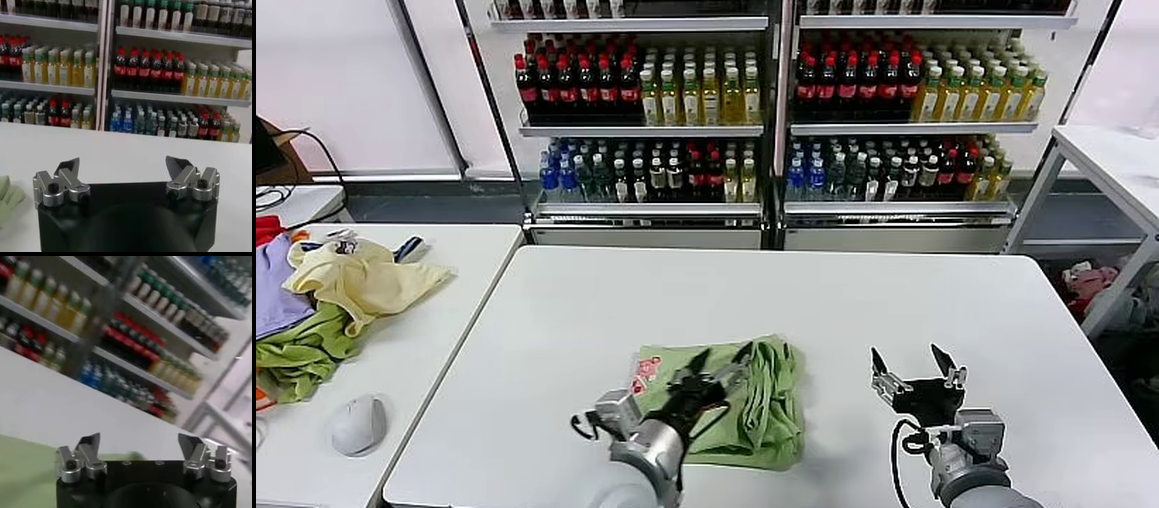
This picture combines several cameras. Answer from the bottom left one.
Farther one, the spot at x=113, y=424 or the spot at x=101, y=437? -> The spot at x=113, y=424.
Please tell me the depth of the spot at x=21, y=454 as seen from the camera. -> 0.276 m.
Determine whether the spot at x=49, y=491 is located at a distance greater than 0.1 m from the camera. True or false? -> True.
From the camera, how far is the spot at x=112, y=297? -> 1.212 m.
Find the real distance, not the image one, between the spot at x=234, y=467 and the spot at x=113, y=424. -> 0.444 m.
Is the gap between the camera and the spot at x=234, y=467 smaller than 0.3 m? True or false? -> False.
